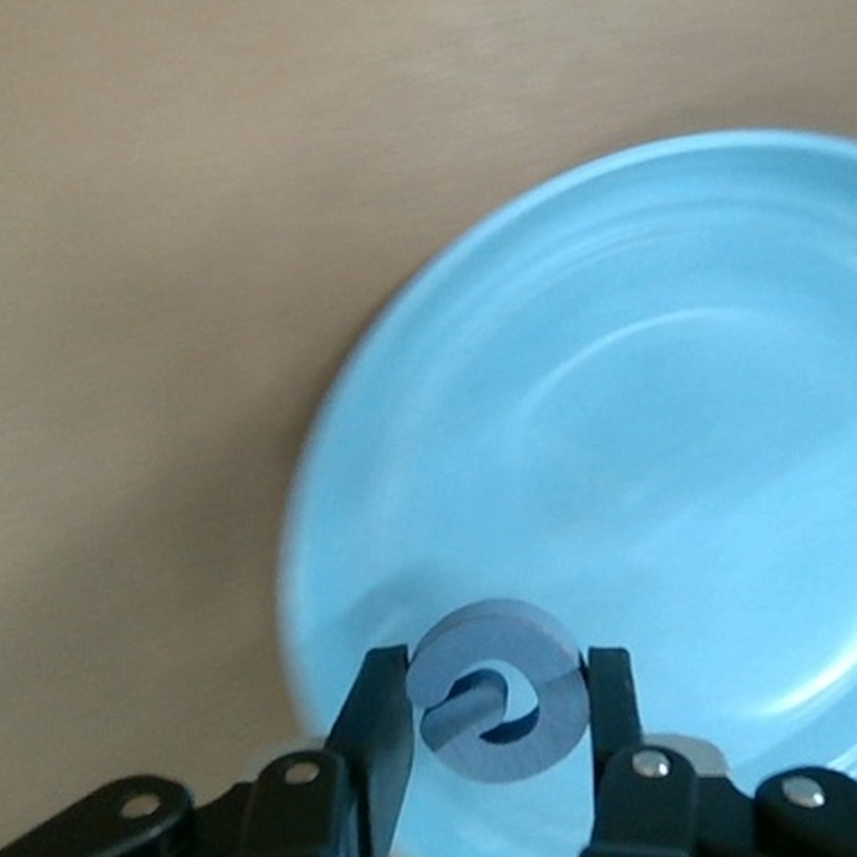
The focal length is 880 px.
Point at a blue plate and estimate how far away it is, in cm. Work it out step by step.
Pixel: (747, 400)
Opposite edges: (670, 731), (779, 133)
Apparent size = sqrt((779 - 670)^2 + (731 - 133)^2) = 608 px
Actual size: about 14.7 cm
Distance from the camera = focal length * actual size / apparent size = 880 * 14.7 / 608 = 21.3 cm
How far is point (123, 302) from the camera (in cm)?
18.7
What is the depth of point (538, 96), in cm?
19.2
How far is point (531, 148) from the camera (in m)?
0.194
